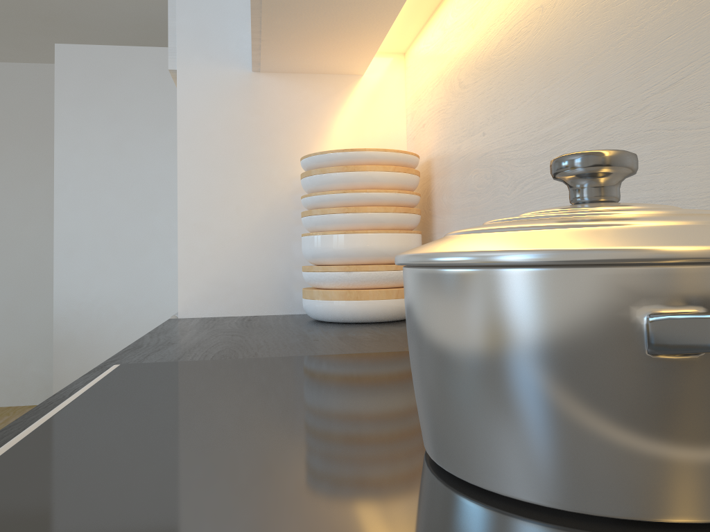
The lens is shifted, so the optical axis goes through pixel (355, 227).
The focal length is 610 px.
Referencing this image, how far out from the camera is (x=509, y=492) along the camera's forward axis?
312 millimetres

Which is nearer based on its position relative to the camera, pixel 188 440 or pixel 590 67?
pixel 188 440

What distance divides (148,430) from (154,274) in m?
3.36

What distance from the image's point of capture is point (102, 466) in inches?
15.2

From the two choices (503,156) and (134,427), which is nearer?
(134,427)

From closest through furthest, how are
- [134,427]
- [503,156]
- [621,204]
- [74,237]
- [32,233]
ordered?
1. [621,204]
2. [134,427]
3. [503,156]
4. [74,237]
5. [32,233]

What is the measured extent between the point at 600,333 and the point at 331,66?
50.8 inches

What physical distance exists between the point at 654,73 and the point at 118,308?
352 cm

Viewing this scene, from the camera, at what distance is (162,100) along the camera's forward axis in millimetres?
3726

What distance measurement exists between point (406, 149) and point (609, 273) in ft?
4.29

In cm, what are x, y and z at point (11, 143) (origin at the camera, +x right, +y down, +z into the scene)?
(-272, -66, 485)

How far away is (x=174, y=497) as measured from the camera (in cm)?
33

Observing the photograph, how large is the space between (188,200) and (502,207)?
2.66 ft

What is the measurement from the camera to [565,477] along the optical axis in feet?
0.96

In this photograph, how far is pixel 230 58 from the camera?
1.51m

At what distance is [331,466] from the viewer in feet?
1.24

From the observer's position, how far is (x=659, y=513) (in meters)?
0.28

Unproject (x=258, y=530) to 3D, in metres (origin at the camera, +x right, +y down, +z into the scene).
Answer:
(-0.05, 0.14, 0.29)

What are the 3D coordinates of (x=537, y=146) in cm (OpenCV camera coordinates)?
(25, -11, 85)

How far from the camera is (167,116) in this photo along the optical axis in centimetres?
373

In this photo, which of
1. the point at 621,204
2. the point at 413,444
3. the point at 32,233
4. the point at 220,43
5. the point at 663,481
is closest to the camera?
the point at 663,481

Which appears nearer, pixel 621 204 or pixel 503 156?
pixel 621 204

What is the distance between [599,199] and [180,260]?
122cm
